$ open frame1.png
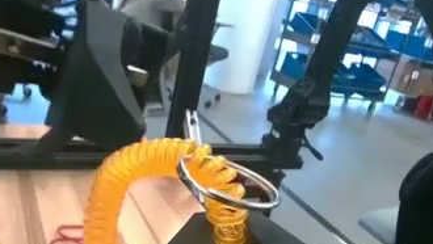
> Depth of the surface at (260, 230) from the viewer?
0.3ft
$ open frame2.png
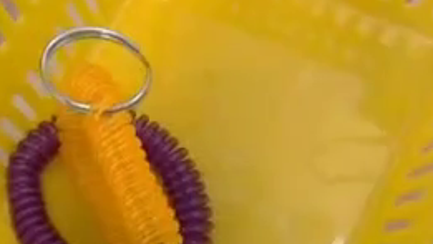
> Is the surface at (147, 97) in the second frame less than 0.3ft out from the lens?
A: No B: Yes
A
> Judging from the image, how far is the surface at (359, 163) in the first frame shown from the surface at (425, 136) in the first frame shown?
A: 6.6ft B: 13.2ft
A
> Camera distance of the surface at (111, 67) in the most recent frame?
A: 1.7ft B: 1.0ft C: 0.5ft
C
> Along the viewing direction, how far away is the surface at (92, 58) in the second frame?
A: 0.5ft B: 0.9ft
A
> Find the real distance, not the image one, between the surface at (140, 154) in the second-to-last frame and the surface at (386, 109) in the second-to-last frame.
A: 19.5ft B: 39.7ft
A
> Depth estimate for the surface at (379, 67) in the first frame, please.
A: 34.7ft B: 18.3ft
B
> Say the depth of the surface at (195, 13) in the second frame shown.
0.6ft
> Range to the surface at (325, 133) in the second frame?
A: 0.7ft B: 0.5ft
B
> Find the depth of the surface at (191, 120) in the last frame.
0.5ft
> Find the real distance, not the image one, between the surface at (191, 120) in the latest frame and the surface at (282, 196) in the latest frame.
0.1ft
